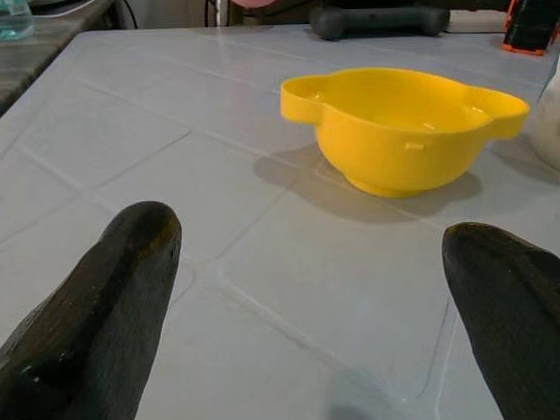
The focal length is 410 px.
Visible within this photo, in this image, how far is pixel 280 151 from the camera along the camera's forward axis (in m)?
0.305

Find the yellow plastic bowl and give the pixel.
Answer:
(404, 126)

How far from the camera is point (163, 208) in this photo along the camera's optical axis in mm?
93

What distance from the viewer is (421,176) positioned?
224 mm

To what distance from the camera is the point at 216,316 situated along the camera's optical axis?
0.180 metres

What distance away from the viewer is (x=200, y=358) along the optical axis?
16.3cm

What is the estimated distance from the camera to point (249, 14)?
0.653 metres

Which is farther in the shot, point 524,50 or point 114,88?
point 524,50

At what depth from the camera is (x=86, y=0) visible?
748 millimetres

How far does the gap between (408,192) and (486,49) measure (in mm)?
430

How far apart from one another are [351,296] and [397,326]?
24 millimetres

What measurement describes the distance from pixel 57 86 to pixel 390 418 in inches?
16.97

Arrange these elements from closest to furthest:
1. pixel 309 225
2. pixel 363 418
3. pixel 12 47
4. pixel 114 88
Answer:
pixel 363 418 → pixel 309 225 → pixel 114 88 → pixel 12 47

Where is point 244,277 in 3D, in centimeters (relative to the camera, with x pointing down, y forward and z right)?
(3.3, 19.9, -1.7)

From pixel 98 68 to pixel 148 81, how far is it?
0.279ft

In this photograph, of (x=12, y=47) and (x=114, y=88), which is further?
(x=12, y=47)

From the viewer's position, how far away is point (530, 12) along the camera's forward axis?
0.525 meters

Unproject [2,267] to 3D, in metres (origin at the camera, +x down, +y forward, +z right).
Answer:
(0.029, 0.203, -0.138)
